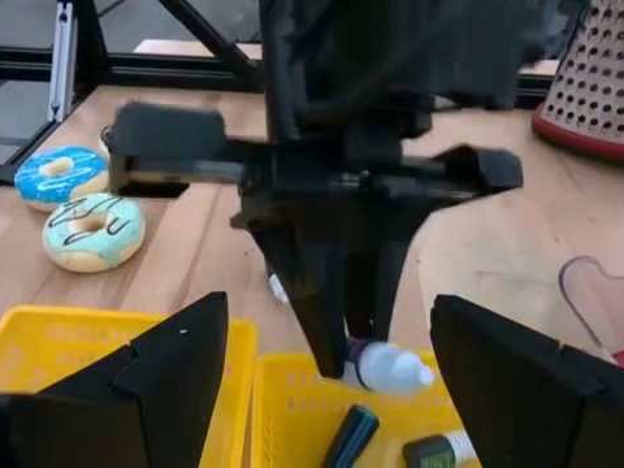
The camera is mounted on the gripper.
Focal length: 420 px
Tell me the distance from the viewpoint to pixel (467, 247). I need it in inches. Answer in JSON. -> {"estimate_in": 15.1}
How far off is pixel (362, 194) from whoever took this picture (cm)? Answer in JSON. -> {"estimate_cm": 16.1}
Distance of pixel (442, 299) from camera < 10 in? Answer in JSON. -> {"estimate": true}
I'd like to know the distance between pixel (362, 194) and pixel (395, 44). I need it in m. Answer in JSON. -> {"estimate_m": 0.055}
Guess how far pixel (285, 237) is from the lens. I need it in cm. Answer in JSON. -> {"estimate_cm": 16.4}
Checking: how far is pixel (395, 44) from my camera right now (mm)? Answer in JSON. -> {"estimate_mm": 122}
